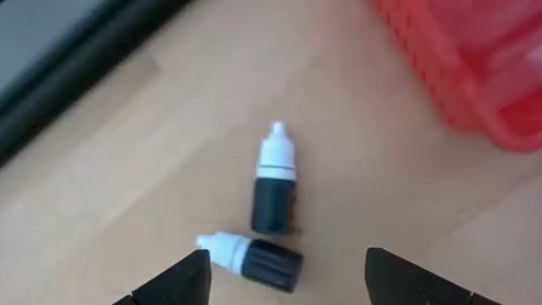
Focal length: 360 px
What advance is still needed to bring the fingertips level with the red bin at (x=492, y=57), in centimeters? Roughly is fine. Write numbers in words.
Six centimetres.
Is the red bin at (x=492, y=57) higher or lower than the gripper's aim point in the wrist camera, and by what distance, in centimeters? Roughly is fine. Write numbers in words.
Six centimetres up.
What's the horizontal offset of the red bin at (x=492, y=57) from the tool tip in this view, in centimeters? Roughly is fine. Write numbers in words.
Nine centimetres to the right.
